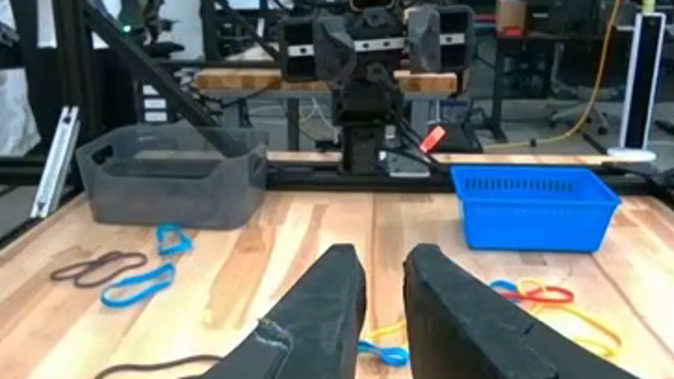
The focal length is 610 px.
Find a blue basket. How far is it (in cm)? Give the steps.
Location: (535, 207)
Opposite edges: (462, 207), (614, 210)
Apparent size = √((614 - 462)² + (210 - 207)²) = 152 px
True size ≈ 14.1 cm
Depth = focal length × true size / apparent size = 610 × 14.1 / 152 = 56.6 cm
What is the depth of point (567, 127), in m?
4.05
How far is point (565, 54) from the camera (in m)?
3.69
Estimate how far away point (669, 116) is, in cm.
421.4
